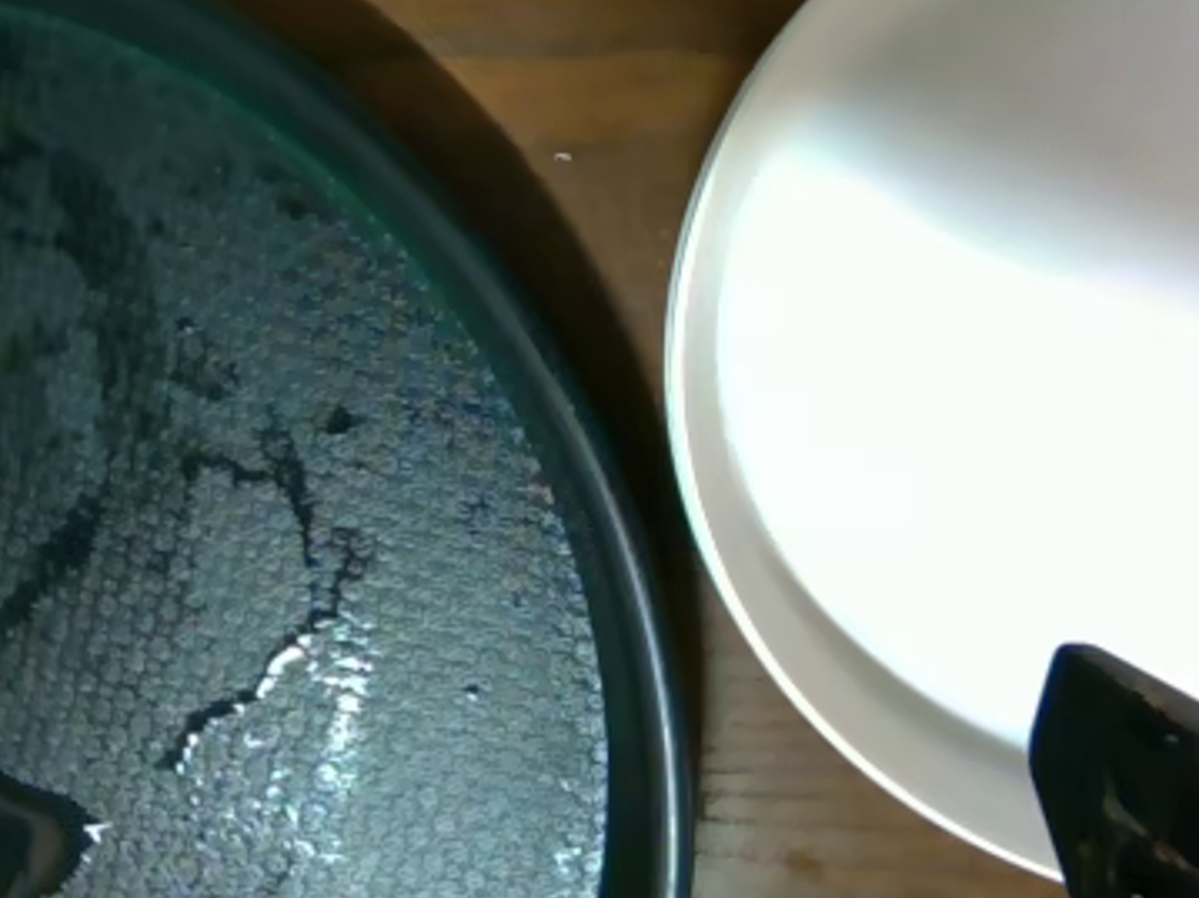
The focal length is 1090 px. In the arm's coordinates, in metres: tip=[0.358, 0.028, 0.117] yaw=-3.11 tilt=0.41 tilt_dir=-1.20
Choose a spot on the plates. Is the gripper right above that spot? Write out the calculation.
Plates: pixel (1153, 318)
Going straight down, the gripper lands at: (566, 494)
Offset right in the image ≈ 0.109 m
Offset up in the image ≈ 0.037 m
Image right, in the arm's axes = (cos(yaw), sin(yaw)) = (cos(-3.11), sin(-3.11)) = (-1.000, -0.032)
Image up, in the arm's axes = (-sin(yaw), cos(yaw)) = (0.032, -1.000)
Move = offset right × image right + offset up × image up = 0.109 × (-1.000, -0.032) + 0.037 × (0.032, -1.000) = (-0.108, -0.040) m
Target = tip + move = (0.358, 0.028) + (-0.108, -0.040) = (0.250, -0.012) m
Length of the move = √((-0.108)² + (-0.040)²) = 0.115 m
Lined up (within 0.02 m)? 0.115 ≥ 0.02, so no
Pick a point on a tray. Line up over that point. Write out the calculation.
Tray: pixel (88, 422)
Going straight down, the gripper lands at: (566, 494)
Offset right in the image ≈ -0.103 m
Offset up in the image ≈ 0.012 m
Image right, in the arm's axes = (cos(yaw), sin(yaw)) = (cos(-3.11), sin(-3.11)) = (-1.000, -0.032)
Image up, in the arm's axes = (-sin(yaw), cos(yaw)) = (0.032, -1.000)
Move = offset right × image right + offset up × image up = -0.103 × (-1.000, -0.032) + 0.012 × (0.032, -1.000) = (0.103, -0.009) m
Target = tip + move = (0.358, 0.028) + (0.103, -0.009) = (0.461, 0.019) m
Length of the move = √(0.103² + (-0.009)²) = 0.103 m
Lined up before the move (within 0.02 m)? 0.103 ≥ 0.02, so no
